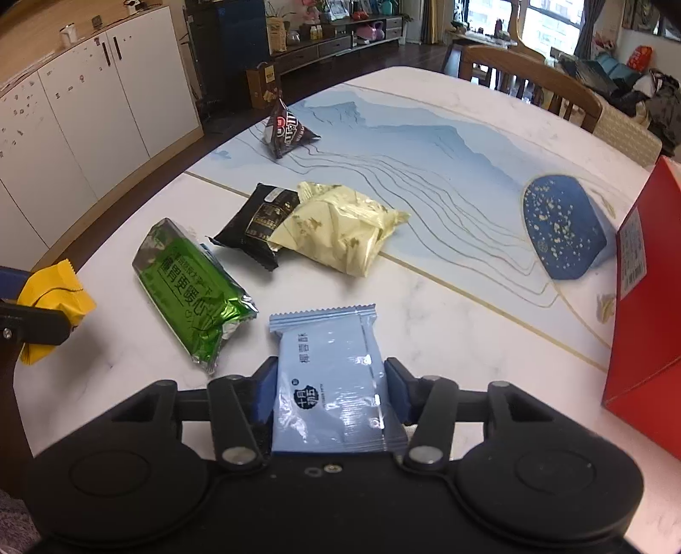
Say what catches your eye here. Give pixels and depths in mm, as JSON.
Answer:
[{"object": "green packet", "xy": [192, 286], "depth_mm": 173}, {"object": "black packet", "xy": [260, 224], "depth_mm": 201}, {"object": "table", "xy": [447, 307], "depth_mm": 192}, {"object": "pyramid pouch", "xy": [287, 130], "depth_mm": 275}, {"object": "cream packet", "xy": [341, 228], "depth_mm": 184}, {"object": "pale blue packet", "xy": [330, 375], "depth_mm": 130}]

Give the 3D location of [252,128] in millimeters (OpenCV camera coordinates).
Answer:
(-97, -192, 336)

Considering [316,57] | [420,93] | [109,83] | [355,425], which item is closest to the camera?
[355,425]

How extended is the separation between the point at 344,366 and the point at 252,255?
0.328 feet

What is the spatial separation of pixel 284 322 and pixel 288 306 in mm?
38

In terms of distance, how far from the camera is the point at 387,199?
0.251m

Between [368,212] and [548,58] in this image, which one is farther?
[548,58]

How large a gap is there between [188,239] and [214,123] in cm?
209.1

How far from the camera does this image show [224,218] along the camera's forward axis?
245mm

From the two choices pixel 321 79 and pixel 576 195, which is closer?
pixel 576 195

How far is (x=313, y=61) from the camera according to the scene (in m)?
2.246

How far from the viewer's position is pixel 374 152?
11.56 inches

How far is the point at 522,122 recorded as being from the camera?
0.359 m

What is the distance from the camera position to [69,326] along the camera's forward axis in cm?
11.7

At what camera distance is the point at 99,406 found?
0.155m

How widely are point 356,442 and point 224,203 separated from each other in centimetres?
22.5

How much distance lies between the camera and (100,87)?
3.379 feet

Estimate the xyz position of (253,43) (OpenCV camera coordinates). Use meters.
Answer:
(-0.558, -1.711, 1.661)
